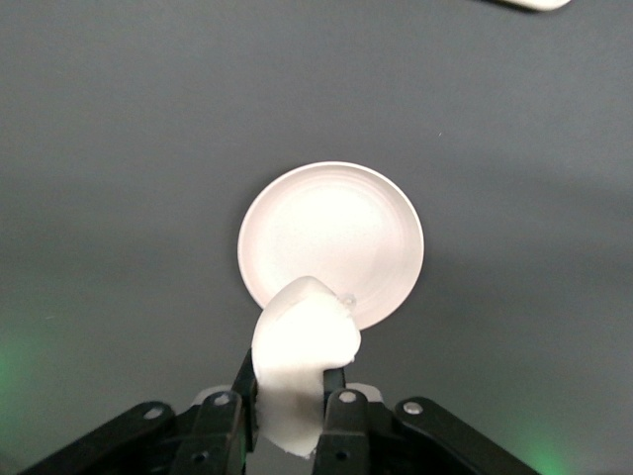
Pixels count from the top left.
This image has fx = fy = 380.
Operator: Does the camera see the spot at pixel x=349, y=248 from a shorter distance than the spot at pixel x=187, y=448? (yes/no)
Robot: no
Operator: quick check: the spot at pixel x=32, y=303 or the spot at pixel x=333, y=99 closer to cam? Reply in plain English.
Robot: That's the spot at pixel x=333, y=99.
Operator: how far away is the spot at pixel x=189, y=234 from the camera in this shot
(in centimeters) Reply in plain English.
Robot: Estimated at 42.4 cm.
Operator: Say the depth of the spot at pixel x=439, y=205. (in centimeters) Reply in plain English.
Robot: Approximately 42.0 cm.
Operator: Please verify whether the lens is less than 30 cm from the spot at pixel x=338, y=237. (yes/no)
Robot: no
Operator: Estimate, in the real 3D scene, the distance from the spot at pixel x=189, y=234 to the spot at pixel x=333, y=99. (in centimeters) Reply in plain English.
Robot: I get 21.1 cm.
Operator: If you measured straight from the spot at pixel x=349, y=248 to the spot at pixel x=32, y=303 with a ruler, what would you get (centimeters)? Reply in plain English.
Robot: approx 37.7 cm
